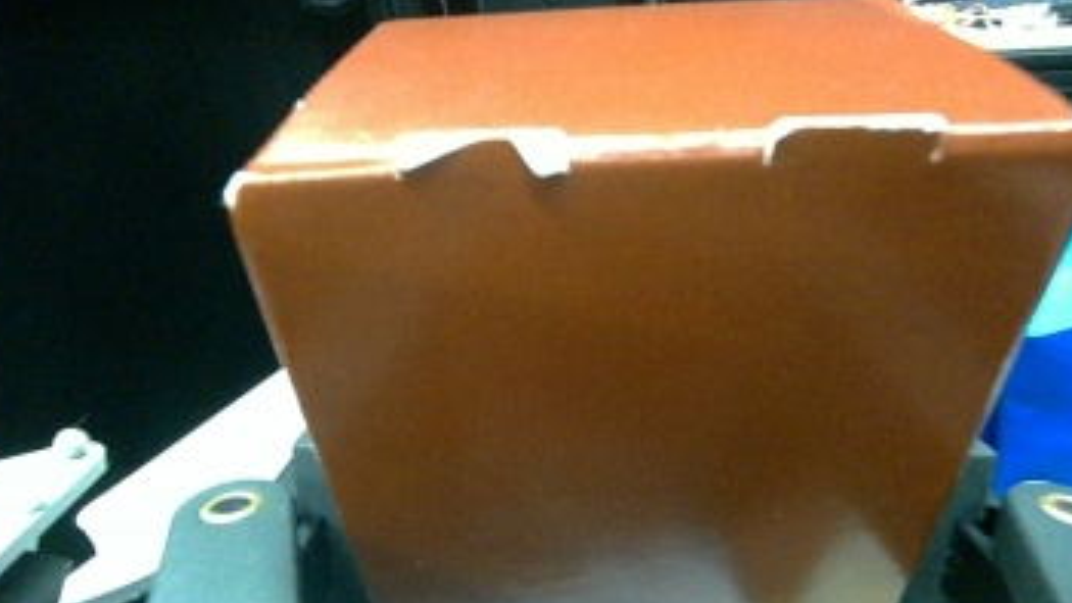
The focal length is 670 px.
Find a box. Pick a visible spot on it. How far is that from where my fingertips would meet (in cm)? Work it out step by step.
Where the fingertips would meet: pixel (605, 378), depth ≈ 11.2 cm
Box: pixel (653, 353), depth ≈ 5.4 cm
Ahead = object depth - fingertip depth = 5.4 - 11.2 = -5.8 cm
Right of the fingertips ≈ -0.1 cm
Down from the fingertips ≈ -0.5 cm
Distance = sqrt(ahead^2 + right^2 + down^2) = sqrt((-5.8)^2 + (-0.1)^2 + (-0.5)^2) = 5.8 cm
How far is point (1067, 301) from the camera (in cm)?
16.4
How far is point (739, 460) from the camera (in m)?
0.06
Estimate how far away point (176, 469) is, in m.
0.38
